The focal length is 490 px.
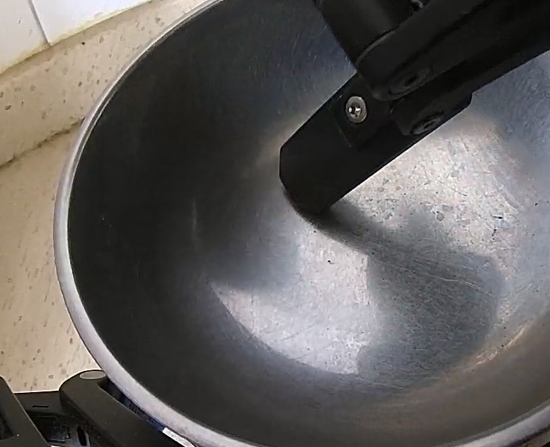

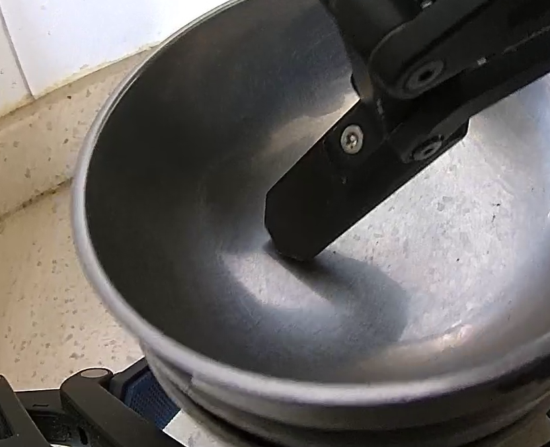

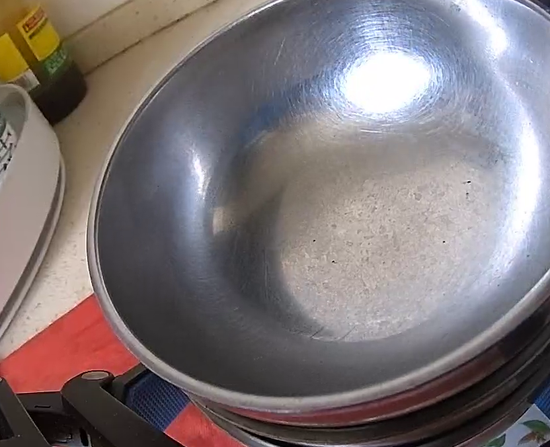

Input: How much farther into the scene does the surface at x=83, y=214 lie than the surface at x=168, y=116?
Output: 16cm.
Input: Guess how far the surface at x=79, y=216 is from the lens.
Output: 29cm.
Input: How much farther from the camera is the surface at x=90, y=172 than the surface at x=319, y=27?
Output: 18cm.
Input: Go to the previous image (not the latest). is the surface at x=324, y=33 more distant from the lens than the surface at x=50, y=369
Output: No.
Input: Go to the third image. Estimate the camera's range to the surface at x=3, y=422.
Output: 8cm.
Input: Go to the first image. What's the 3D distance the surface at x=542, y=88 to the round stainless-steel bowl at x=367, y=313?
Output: 7cm.
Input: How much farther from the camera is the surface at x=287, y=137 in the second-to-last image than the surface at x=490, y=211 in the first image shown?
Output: 3cm.
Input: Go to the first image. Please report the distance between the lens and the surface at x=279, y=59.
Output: 14cm.
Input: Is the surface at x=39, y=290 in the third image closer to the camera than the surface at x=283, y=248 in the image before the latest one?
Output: No.
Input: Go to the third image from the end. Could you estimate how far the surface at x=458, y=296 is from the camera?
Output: 11cm.
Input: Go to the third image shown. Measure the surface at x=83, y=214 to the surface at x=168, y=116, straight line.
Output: 18cm.
